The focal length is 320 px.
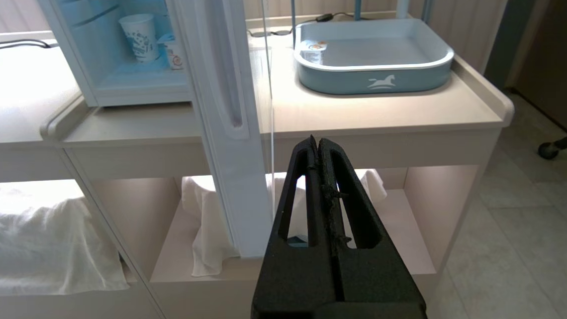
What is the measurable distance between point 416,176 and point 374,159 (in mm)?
455

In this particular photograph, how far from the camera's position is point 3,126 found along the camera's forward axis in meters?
0.662

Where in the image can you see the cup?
[174, 55]

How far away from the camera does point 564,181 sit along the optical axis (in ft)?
5.306

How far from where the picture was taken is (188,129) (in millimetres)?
607

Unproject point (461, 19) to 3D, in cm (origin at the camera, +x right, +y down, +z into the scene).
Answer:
(61.6, -48.2, 110.8)

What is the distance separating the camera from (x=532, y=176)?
1653mm

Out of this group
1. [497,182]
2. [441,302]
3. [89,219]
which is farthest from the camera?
[497,182]

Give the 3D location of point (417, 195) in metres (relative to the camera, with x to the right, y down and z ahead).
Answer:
(0.416, 0.112, 0.996)

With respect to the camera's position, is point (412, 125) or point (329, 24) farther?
point (329, 24)

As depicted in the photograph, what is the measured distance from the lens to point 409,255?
925mm

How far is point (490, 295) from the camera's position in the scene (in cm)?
122.8

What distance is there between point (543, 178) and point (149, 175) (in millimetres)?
1901

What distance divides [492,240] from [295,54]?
1.278 meters

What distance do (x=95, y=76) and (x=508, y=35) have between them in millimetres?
2520

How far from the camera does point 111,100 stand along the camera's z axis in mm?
670

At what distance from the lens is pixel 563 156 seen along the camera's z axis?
5.726 ft

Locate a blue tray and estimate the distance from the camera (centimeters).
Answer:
(373, 76), 65.5 centimeters

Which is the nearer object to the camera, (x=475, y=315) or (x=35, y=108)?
(x=35, y=108)
